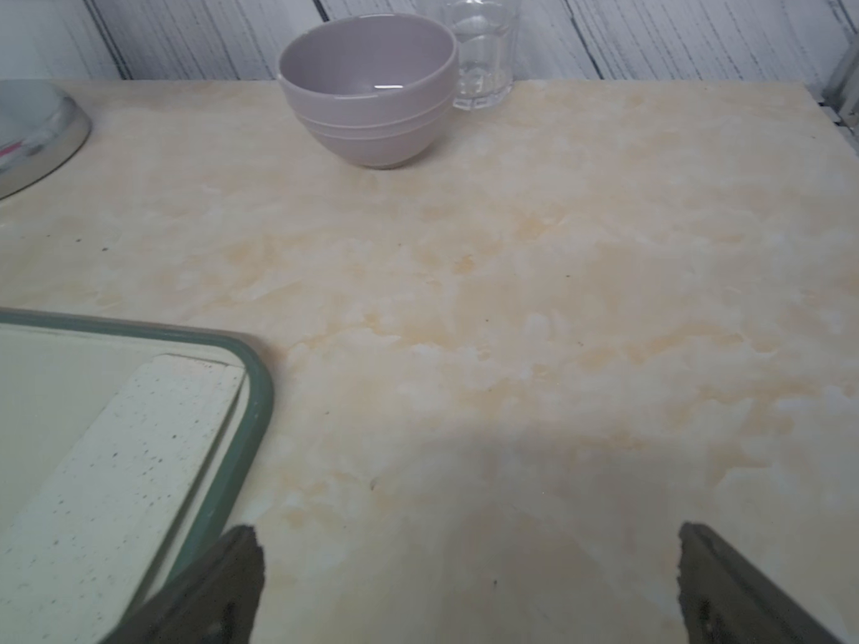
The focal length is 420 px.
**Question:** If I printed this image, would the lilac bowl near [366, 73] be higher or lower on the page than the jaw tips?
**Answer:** higher

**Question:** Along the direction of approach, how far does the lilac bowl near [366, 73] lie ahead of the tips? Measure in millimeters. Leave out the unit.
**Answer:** 320

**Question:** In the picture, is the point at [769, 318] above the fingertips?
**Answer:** yes

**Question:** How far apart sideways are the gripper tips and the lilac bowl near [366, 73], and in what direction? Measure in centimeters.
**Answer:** left: 9

